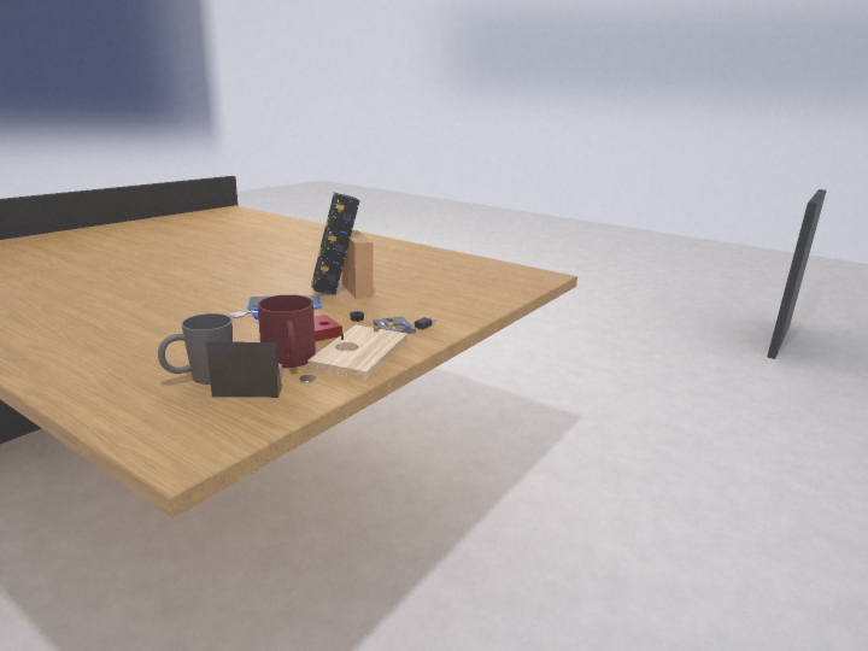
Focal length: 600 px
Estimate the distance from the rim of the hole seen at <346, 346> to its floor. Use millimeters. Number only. 15
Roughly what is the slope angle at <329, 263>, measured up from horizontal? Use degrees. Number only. 89
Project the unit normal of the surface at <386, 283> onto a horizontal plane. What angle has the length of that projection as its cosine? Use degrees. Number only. 90
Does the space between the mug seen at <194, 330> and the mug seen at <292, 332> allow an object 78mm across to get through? No
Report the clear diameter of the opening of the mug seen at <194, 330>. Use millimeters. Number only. 68
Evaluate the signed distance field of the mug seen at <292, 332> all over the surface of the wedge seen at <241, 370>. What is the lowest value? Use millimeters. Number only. 48
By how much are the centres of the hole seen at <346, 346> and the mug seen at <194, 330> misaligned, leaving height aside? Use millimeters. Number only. 218
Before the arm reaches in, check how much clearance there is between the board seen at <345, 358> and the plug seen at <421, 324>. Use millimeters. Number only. 66
